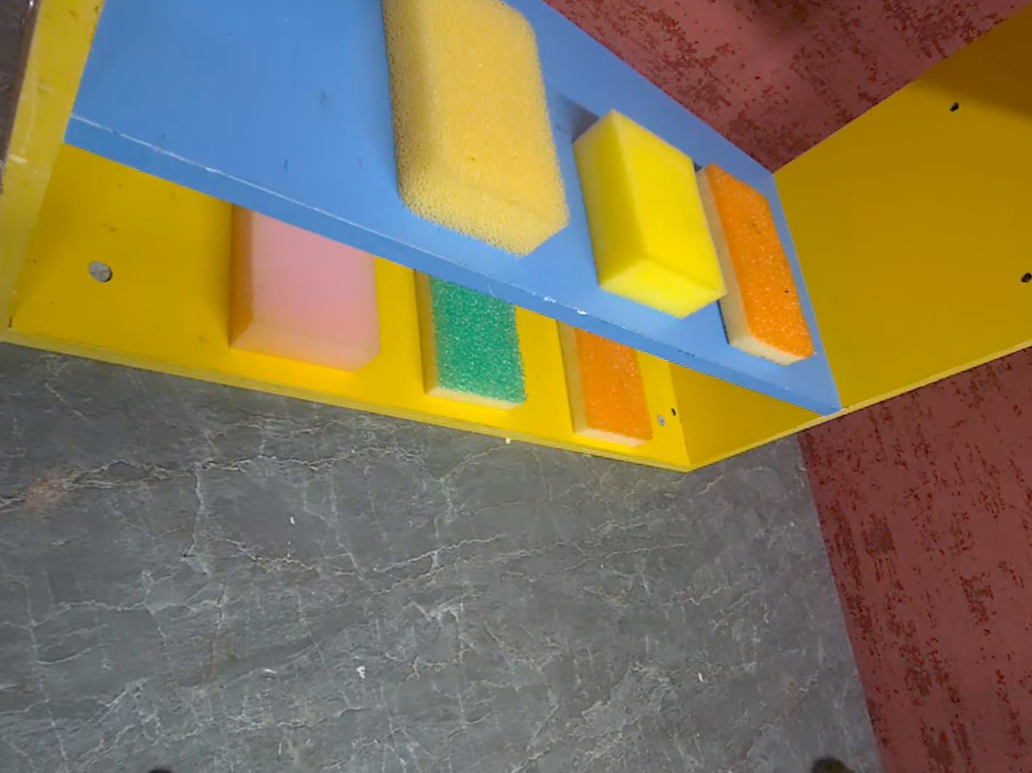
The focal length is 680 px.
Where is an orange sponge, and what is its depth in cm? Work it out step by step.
Location: (764, 318)
Edges: (719, 168), (777, 362)
Size in the image = sqrt((777 - 719)^2 + (362 - 168)^2) = 202 px
Actual size ≈ 12.3 cm
Depth = focal length * actual size / size in the image = 680 * 12.3 / 202 = 41.4 cm
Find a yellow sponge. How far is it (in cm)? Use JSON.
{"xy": [476, 160], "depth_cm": 26.2}
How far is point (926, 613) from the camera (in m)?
0.705
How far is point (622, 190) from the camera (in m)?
0.335
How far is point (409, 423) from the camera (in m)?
0.418
